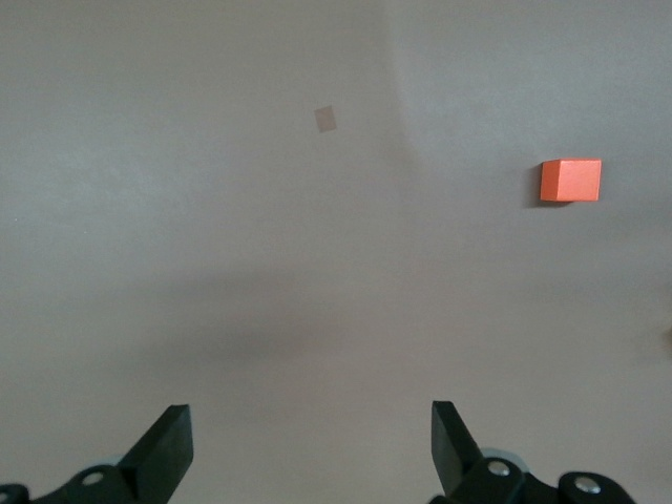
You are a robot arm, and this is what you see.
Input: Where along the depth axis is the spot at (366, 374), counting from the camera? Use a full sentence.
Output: The camera is separated from the spot at (366, 374) by 58.2 centimeters.
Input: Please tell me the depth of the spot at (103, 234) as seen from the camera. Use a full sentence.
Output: Seen from the camera, the spot at (103, 234) lies at a depth of 56.8 centimeters.
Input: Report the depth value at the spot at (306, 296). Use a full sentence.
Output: Seen from the camera, the spot at (306, 296) lies at a depth of 56.7 centimeters.
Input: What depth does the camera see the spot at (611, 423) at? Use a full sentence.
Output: From where the picture was taken, the spot at (611, 423) is about 57.5 centimeters away.
